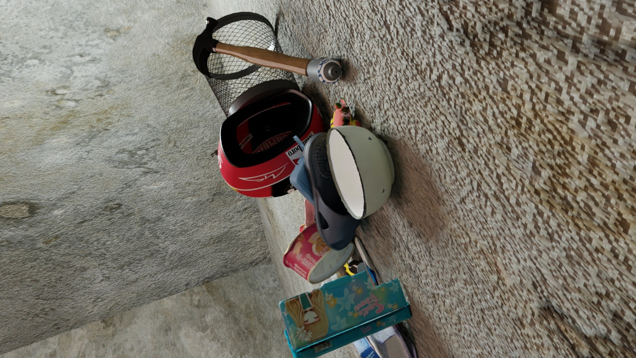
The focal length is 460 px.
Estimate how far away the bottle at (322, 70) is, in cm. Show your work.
Edges: (306, 70), (342, 70)
Real size: about 6.5 cm
Size in pixels = 342 - 306 = 36 px
Distance = focal length * real size / size in pixels = 460 * 6.5 / 36 = 83.1 cm
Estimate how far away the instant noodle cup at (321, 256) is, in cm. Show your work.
Edges: (295, 237), (342, 267)
Real size: about 13.0 cm
Size in pixels = sqrt((342 - 295)^2 + (267 - 237)^2) = 56 px
Distance = focal length * real size / size in pixels = 460 * 13.0 / 56 = 106.8 cm
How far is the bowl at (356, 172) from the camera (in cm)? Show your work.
Edges: (343, 125), (370, 215)
Real size: about 15.1 cm
Size in pixels = sqrt((370 - 343)^2 + (215 - 125)^2) = 94 px
Distance = focal length * real size / size in pixels = 460 * 15.1 / 94 = 73.9 cm
